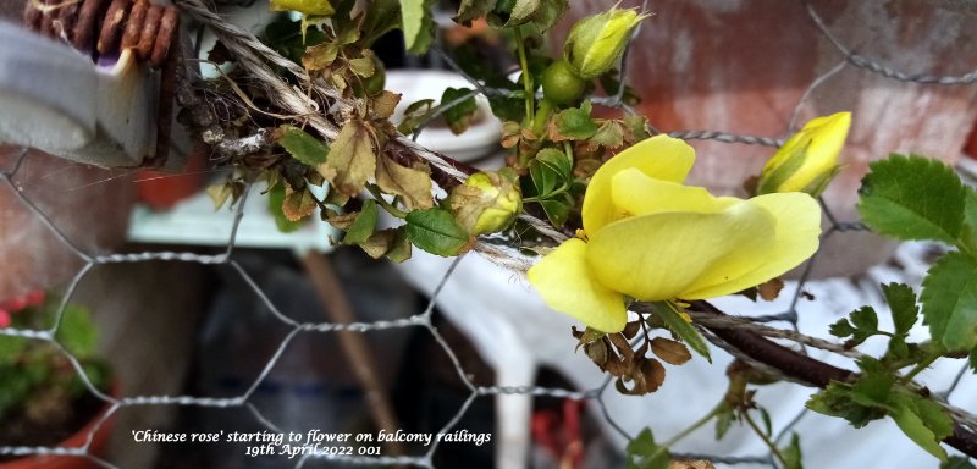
Width of the green leaf @ (x=912, y=199) please. (in cm) 1.4
What's the span of the yellow petal @ (x=679, y=250) along its longest direction (cm)? 2.9
Tell me how far into the scene the yellow petal @ (x=679, y=250) sits, measured from the camera. (in cm) 16.2
Can you estimate how far the green leaf @ (x=912, y=199) is from the yellow petal @ (x=679, y=250) (cm)? 4.6
